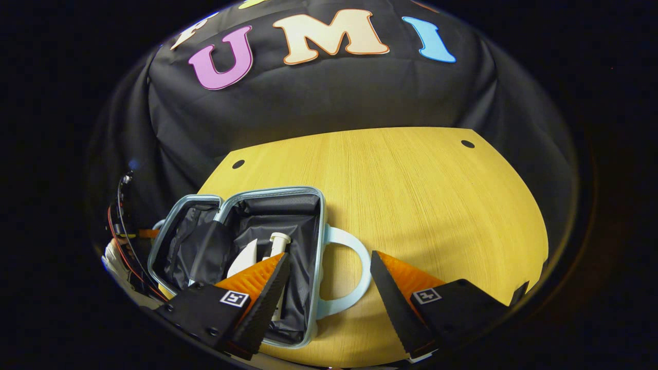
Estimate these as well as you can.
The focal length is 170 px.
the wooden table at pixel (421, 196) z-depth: 32.4 centimeters.
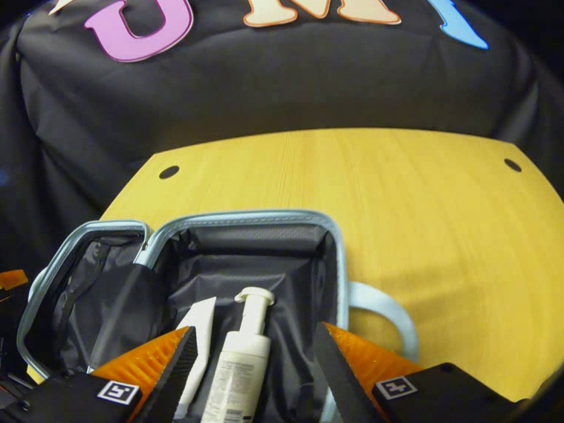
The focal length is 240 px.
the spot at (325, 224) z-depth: 24.6 centimeters.
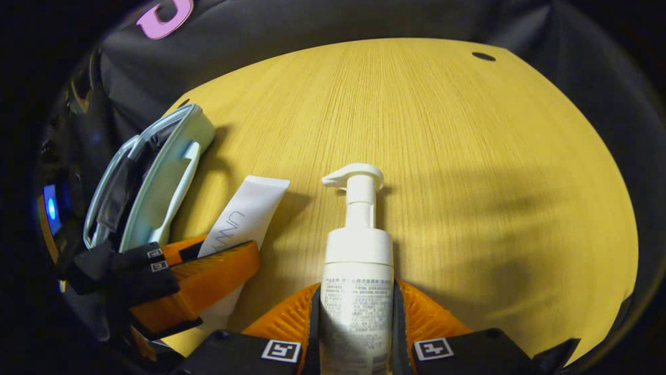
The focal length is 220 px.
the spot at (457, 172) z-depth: 18.6 centimeters.
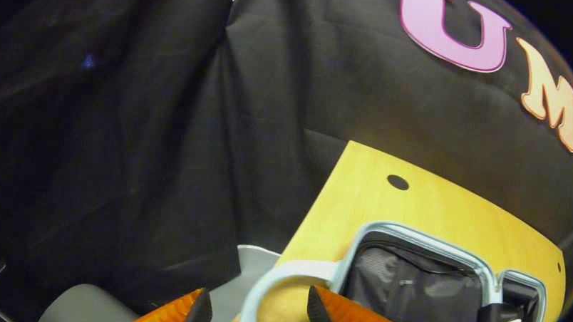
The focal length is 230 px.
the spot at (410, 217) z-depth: 37.5 centimeters.
